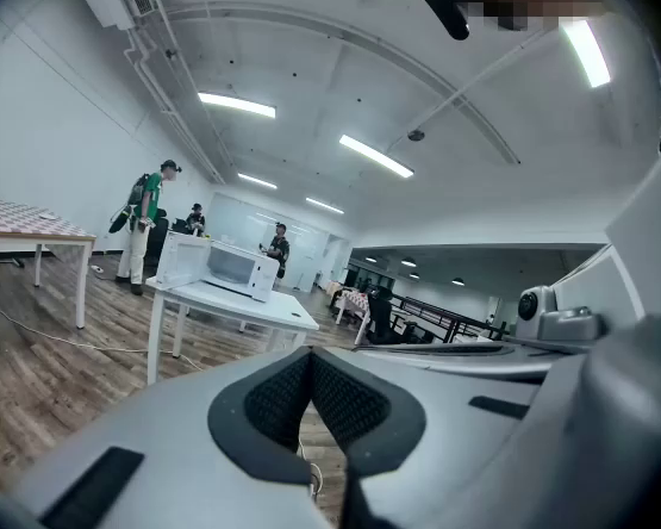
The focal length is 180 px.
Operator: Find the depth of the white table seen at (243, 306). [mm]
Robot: 821
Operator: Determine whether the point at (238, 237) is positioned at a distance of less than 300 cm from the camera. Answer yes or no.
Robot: no
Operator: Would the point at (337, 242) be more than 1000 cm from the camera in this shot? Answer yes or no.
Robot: no
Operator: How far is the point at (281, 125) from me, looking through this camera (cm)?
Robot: 328.4
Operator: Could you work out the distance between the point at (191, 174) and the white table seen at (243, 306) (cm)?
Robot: 525.5
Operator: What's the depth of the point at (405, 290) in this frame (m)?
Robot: 7.130
